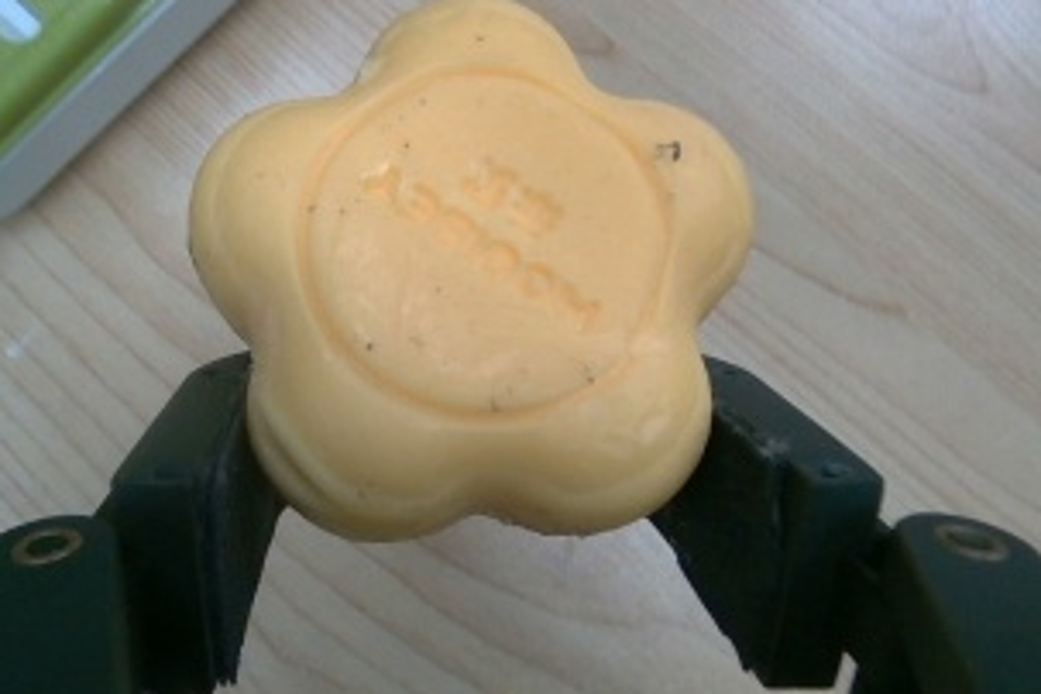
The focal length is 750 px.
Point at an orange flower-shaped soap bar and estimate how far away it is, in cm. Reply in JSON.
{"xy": [468, 221], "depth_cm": 6.2}
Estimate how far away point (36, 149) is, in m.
0.145
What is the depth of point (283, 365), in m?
0.065
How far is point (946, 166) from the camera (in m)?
0.177
